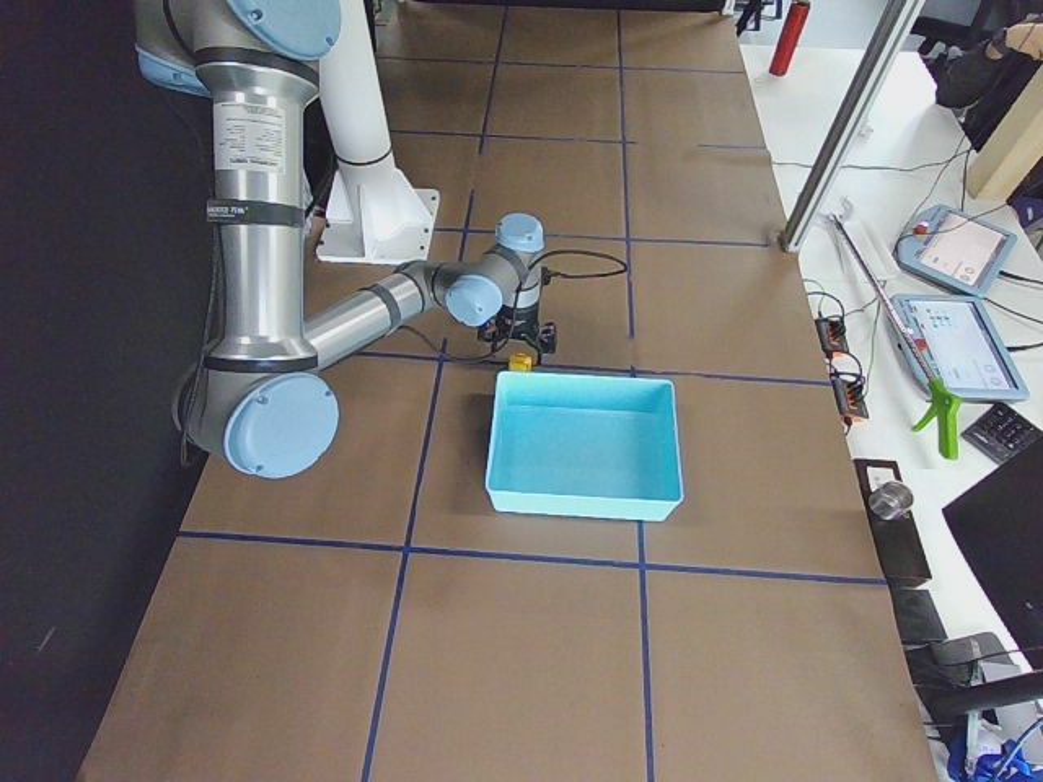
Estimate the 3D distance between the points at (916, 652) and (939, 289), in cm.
93.4
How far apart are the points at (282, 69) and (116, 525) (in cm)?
84.6
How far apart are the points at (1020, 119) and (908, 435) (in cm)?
97.1
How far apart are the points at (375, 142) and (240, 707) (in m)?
1.05
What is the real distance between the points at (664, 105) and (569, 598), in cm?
149.0
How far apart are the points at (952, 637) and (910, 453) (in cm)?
36.6
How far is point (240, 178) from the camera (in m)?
0.59
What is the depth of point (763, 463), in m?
1.12
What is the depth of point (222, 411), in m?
0.61
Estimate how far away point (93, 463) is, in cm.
94.5
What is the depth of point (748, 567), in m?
1.01
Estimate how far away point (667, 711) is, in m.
0.89
